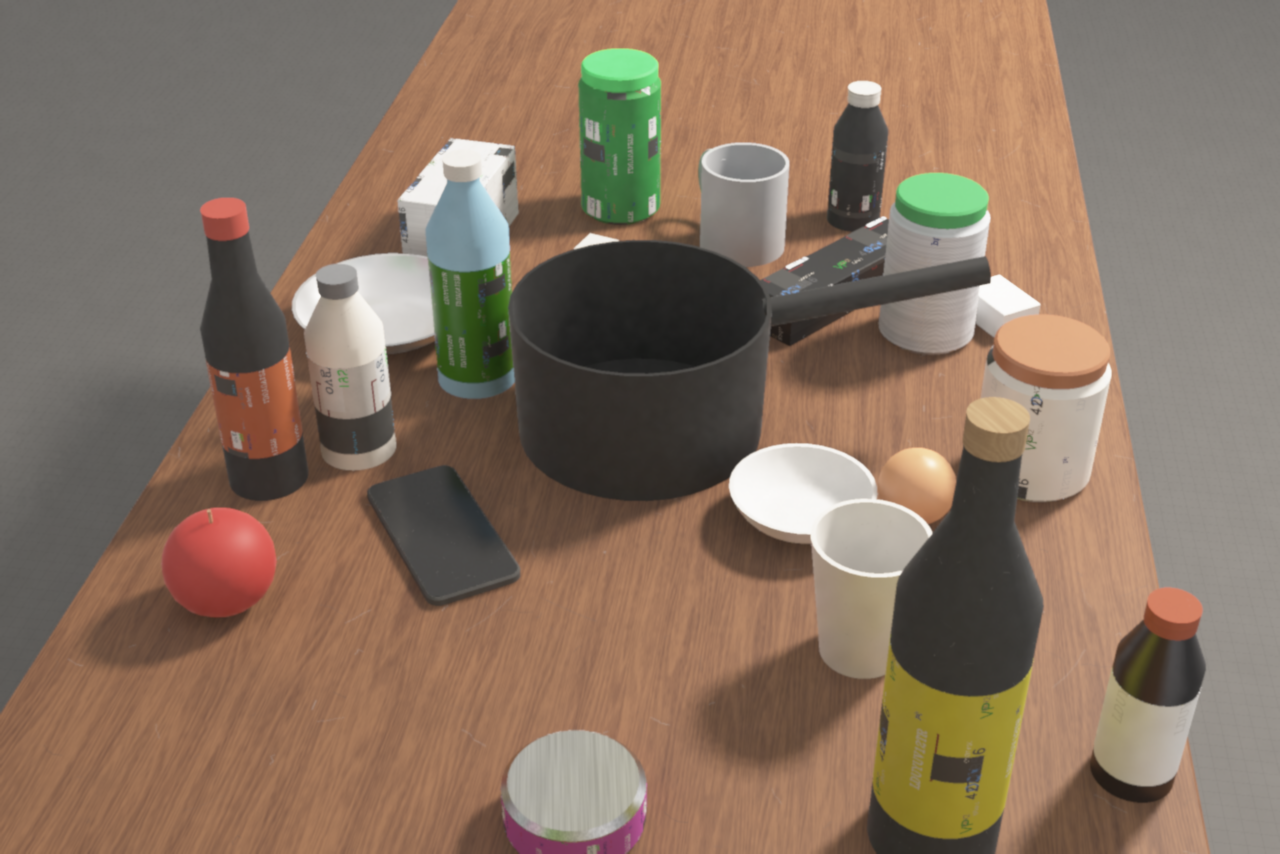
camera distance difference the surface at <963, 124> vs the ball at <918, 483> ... 0.60 meters
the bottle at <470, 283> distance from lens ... 1.24 meters
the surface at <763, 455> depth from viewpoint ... 1.20 meters
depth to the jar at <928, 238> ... 1.29 meters
